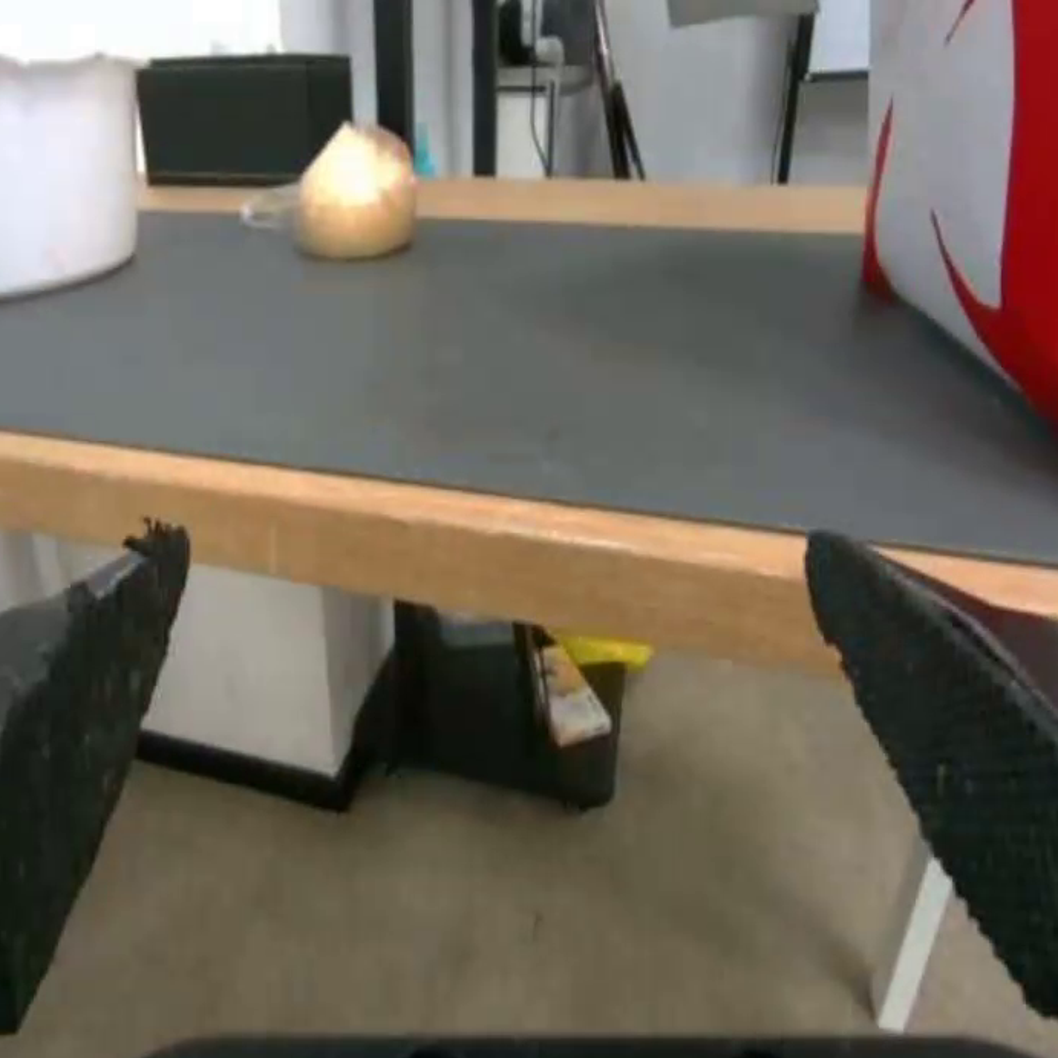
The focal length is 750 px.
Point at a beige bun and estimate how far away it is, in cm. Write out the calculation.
Position in the image: (359, 189)
Edges: (299, 192), (415, 192)
Size in the image = 415 − 299 = 116 px
True size ≈ 7.6 cm
Distance = focal length × true size / size in the image = 750 × 7.6 / 116 = 49.1 cm
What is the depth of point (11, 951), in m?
0.076
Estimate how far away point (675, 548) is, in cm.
24.4
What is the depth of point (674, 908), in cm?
107.4
